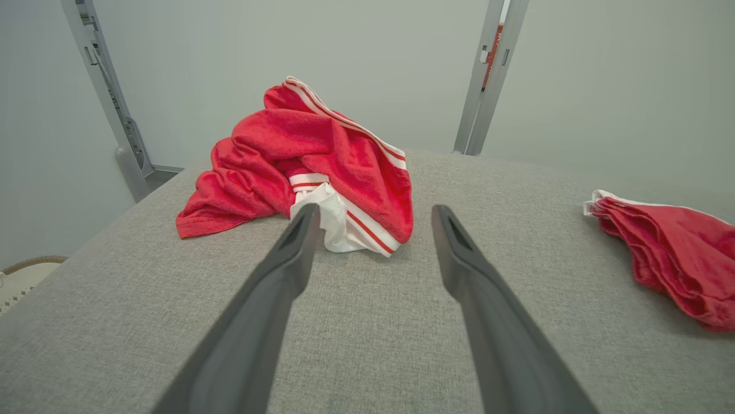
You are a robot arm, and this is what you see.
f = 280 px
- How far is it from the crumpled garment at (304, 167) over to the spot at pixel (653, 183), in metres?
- Straight line: 0.532m.
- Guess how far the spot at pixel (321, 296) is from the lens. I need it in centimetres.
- 21.6cm or so.
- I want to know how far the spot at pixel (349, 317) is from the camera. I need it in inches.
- Roughly 8.0in.
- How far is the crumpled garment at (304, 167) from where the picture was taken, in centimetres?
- Looks like 29.3cm.
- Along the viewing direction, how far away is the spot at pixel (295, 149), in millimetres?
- Roughly 283mm.
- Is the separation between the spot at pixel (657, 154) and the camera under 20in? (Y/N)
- N.
